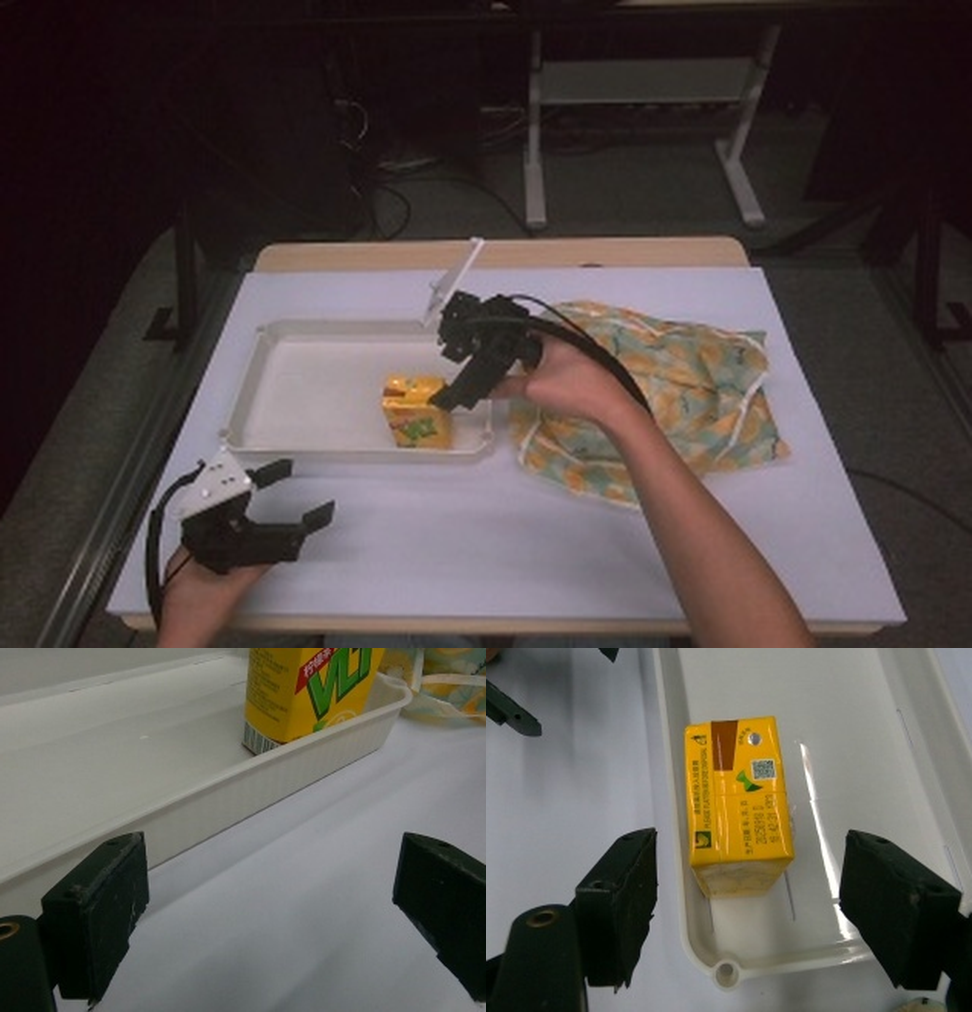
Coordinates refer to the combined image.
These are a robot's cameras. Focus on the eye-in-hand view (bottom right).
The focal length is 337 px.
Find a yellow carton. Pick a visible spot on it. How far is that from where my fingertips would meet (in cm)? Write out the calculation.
Where the fingertips would meet: pixel (743, 846), depth ≈ 11.2 cm
Yellow carton: pixel (739, 803), depth ≈ 13.5 cm
Ahead = object depth − fingertip depth = 13.5 − 11.2 = 2.3 cm
Right of the fingertips ≈ 0.0 cm
Down from the fingertips ≈ -1.6 cm
Distance = √(ahead² + right² + down²) = √(2.3² + 0.0² + (-1.6)²) = 2.8 cm
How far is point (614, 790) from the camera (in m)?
0.257
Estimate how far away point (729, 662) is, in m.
0.293
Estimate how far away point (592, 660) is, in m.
0.296
